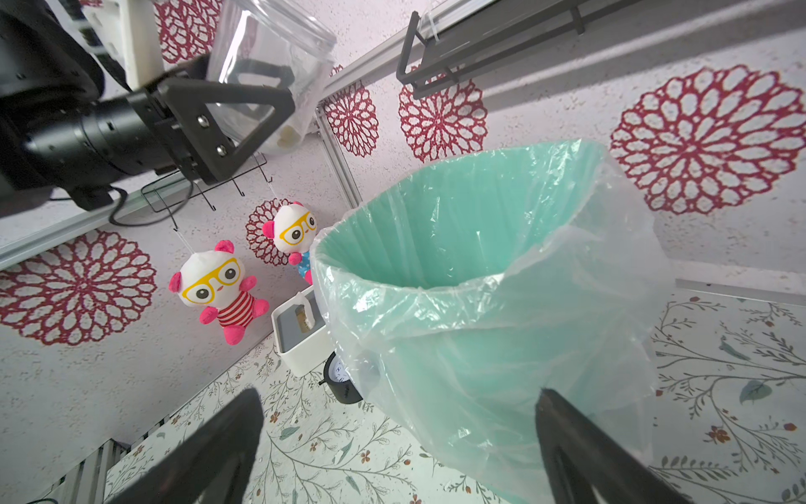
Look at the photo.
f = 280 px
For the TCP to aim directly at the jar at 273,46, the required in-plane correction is 93 millimetres left and 117 millimetres up.
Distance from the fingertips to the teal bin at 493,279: 63 millimetres.
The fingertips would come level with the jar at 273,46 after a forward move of 176 millimetres.
